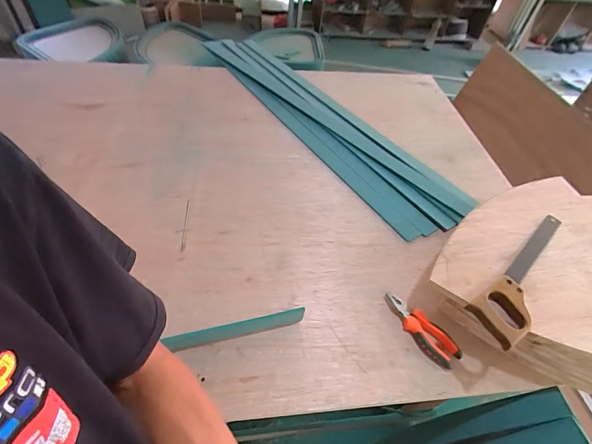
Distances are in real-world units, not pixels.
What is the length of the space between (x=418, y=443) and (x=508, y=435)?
0.211 m

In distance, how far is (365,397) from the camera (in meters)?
0.599

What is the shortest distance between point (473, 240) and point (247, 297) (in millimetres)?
476

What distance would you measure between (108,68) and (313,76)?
72.1cm

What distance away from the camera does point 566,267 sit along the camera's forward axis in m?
0.651

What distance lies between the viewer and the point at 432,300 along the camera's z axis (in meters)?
0.719

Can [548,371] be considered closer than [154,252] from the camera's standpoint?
Yes

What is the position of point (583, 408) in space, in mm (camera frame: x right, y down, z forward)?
(1065, 690, 1241)

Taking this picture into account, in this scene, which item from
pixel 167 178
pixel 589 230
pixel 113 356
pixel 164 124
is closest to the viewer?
pixel 113 356

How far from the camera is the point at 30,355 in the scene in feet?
0.648

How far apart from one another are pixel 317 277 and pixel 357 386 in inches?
9.02

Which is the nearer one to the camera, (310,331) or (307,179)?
(310,331)

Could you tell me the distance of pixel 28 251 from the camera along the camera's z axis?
206mm

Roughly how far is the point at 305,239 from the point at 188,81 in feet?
2.473

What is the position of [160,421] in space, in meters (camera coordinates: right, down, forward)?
(-0.133, 0.196, 0.329)

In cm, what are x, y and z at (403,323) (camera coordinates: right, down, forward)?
(21.9, 20.6, 68.2)

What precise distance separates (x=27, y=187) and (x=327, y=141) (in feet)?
2.985

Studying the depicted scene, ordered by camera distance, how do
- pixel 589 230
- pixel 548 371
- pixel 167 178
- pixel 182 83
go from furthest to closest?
pixel 182 83 > pixel 167 178 > pixel 589 230 > pixel 548 371

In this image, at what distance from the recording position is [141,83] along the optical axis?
1.149 meters

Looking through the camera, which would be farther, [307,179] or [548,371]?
[307,179]

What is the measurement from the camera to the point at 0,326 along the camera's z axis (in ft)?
0.602

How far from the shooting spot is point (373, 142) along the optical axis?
1.024 m

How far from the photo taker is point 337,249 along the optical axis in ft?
2.609
